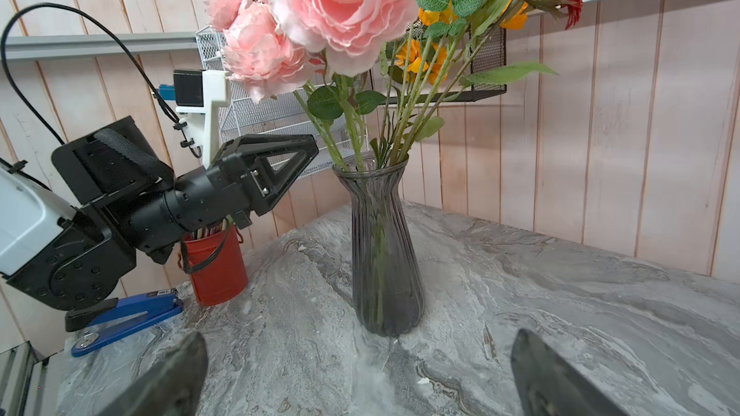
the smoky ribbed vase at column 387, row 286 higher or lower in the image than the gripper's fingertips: higher
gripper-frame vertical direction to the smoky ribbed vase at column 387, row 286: down
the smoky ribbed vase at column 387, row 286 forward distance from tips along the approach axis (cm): 22.9
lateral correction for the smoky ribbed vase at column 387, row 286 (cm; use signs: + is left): -3.0
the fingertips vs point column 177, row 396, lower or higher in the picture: higher
